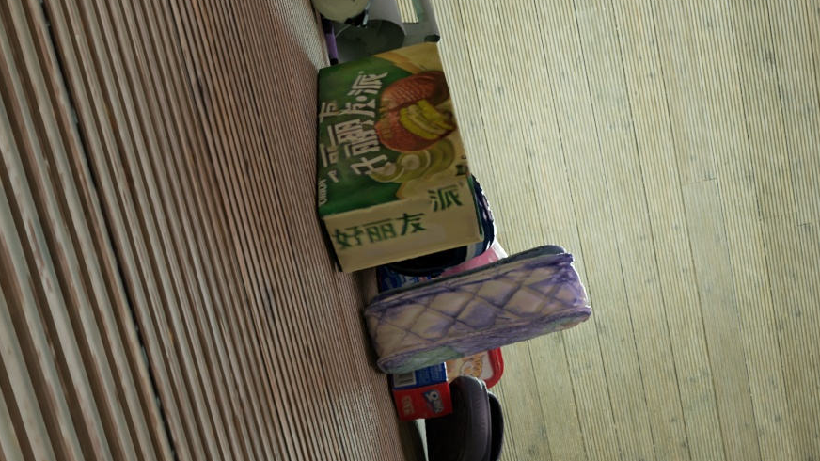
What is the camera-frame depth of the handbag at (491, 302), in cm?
76.8
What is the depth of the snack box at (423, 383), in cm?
90.0
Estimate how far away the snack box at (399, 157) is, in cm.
71.4
